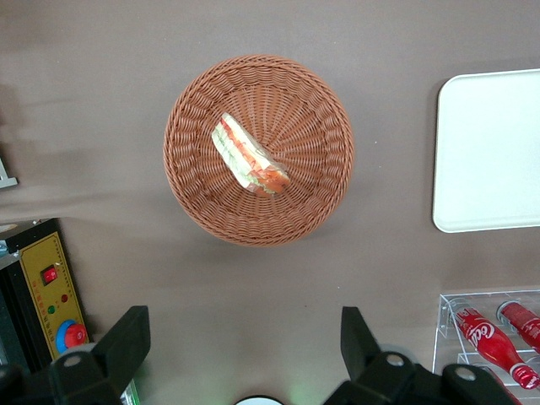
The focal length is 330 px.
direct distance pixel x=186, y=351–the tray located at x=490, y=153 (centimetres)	67.7
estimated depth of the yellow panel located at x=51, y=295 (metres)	0.554
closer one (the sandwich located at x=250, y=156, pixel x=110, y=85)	sandwich located at x=250, y=156
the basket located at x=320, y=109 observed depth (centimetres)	51.1
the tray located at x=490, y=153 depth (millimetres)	556
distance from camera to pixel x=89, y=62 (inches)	20.6
